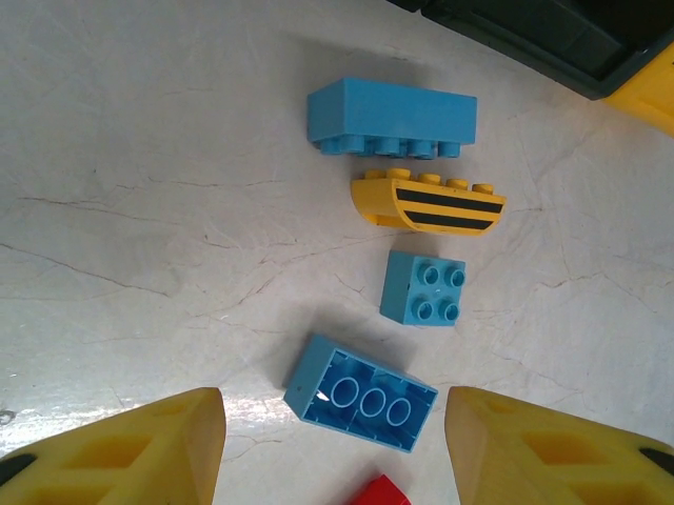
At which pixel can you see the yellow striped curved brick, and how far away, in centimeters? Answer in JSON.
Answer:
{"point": [427, 201], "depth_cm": 16}
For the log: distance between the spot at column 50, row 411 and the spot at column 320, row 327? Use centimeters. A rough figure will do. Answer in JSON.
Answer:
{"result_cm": 10}
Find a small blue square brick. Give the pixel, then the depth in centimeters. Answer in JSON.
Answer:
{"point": [423, 289], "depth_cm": 19}
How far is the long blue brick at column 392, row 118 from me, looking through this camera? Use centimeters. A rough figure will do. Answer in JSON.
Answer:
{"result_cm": 15}
